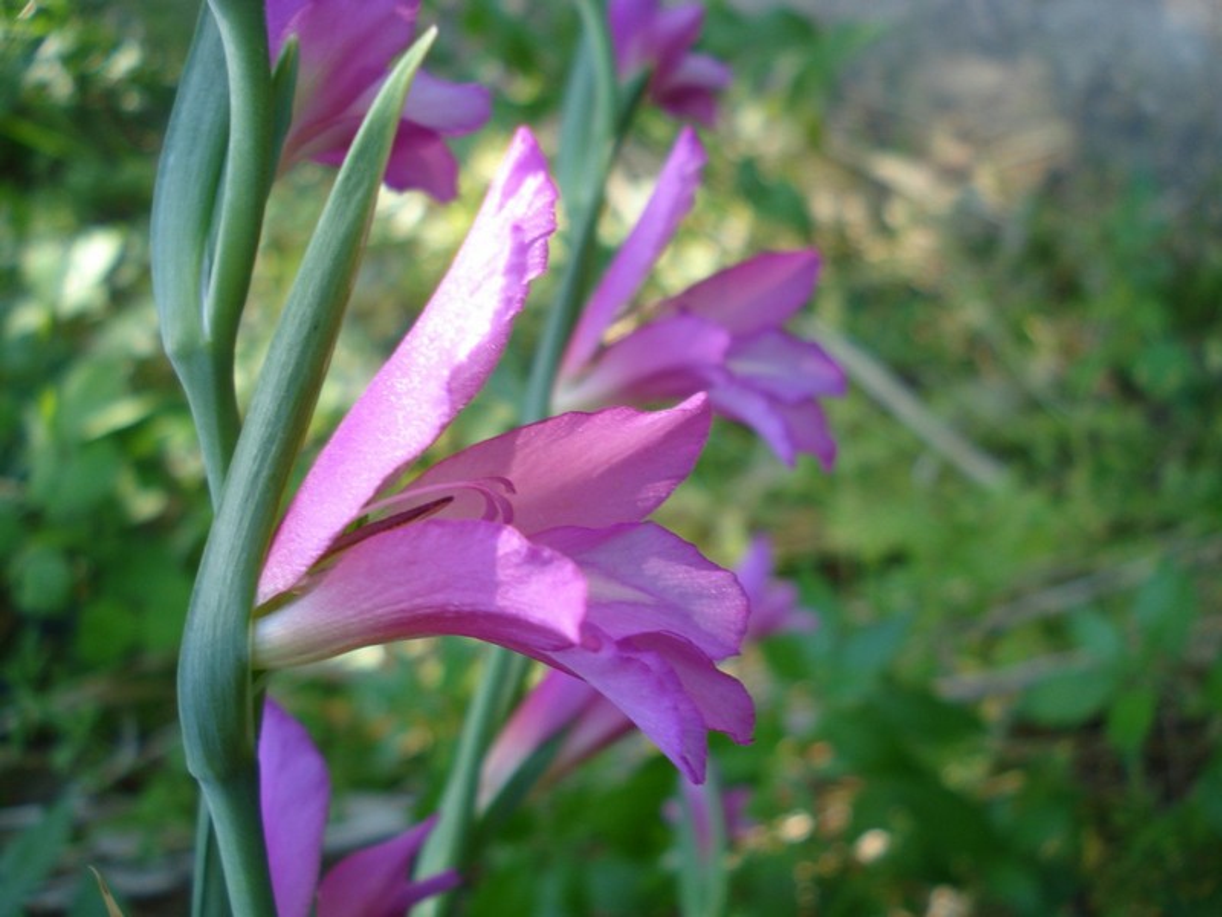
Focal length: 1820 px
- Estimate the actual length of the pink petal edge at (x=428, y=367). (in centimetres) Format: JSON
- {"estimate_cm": 3.9}
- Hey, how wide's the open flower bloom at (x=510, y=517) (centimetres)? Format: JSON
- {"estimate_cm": 4.1}
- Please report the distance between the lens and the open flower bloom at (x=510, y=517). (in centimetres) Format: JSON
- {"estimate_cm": 14.9}
